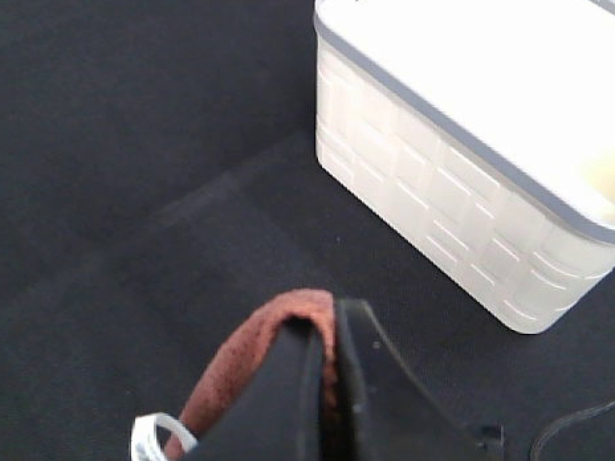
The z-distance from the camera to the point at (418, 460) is 72 mm.
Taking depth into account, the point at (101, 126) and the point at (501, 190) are 466 mm apart.
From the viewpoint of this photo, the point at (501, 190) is 529 mm away.
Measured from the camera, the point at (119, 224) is 686 mm away.
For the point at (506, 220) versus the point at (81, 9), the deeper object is the point at (81, 9).
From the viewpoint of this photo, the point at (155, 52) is 834 mm away.
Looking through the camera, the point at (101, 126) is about 758 mm away.
